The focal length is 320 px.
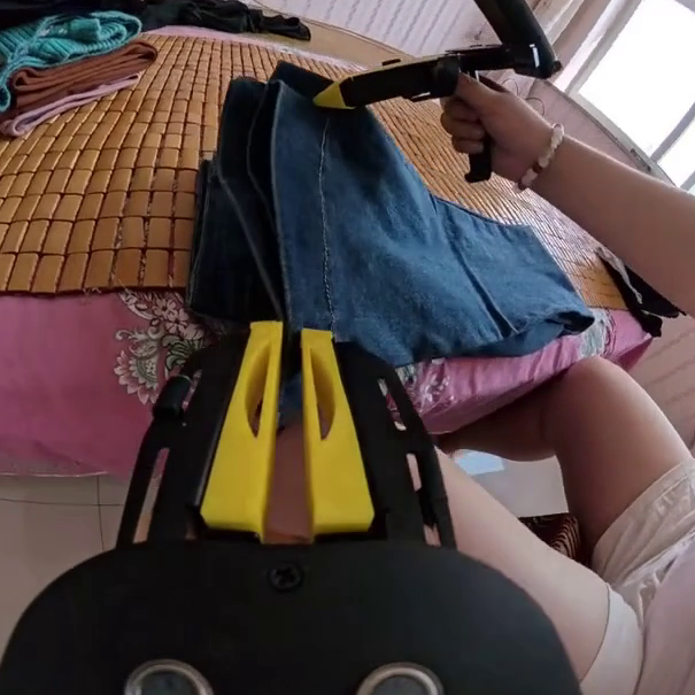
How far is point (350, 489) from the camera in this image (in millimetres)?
70

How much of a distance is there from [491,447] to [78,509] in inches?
38.16

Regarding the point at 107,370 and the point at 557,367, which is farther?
the point at 557,367

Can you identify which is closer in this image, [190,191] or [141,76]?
[190,191]

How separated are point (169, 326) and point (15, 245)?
0.186 meters

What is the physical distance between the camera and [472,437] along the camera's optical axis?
800 millimetres

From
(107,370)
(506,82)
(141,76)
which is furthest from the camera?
(506,82)

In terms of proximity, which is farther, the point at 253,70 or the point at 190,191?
the point at 253,70

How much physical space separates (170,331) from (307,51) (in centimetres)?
113.4

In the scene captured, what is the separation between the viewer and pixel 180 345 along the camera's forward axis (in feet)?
0.780

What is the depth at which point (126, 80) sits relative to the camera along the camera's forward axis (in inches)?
13.25

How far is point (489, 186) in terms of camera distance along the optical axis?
27.72 inches

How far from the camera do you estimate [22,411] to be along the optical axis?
16.7 cm

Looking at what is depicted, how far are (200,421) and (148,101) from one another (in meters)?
0.566

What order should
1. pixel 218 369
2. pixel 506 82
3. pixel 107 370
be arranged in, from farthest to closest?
pixel 506 82 > pixel 107 370 > pixel 218 369

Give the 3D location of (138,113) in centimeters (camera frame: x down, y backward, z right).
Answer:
(-35.3, -33.5, -30.4)

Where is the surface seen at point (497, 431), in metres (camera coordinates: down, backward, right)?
(0.196, -0.711, 0.353)

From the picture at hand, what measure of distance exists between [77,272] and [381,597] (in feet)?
1.013

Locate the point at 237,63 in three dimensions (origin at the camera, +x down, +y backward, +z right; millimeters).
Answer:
(-656, -537, -231)

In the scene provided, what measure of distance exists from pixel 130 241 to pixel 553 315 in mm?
548

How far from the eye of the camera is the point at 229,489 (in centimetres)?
6.5

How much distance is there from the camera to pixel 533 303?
17.02 inches

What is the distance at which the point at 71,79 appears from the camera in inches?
9.49
